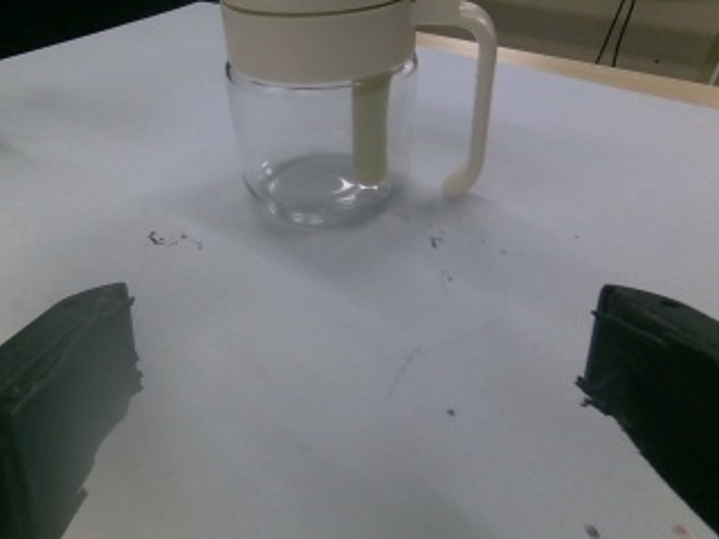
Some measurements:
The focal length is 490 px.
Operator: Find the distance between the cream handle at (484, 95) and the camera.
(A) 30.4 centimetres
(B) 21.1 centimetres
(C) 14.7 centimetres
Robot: B
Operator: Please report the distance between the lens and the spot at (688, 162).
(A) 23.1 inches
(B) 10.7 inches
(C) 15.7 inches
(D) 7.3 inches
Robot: B
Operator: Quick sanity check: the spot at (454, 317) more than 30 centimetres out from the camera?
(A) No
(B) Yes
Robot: A
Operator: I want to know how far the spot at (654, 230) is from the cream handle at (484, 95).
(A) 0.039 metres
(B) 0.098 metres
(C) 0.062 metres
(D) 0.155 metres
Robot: B
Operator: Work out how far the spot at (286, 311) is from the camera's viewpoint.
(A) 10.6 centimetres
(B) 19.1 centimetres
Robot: B
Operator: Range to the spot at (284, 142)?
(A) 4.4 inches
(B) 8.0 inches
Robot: B
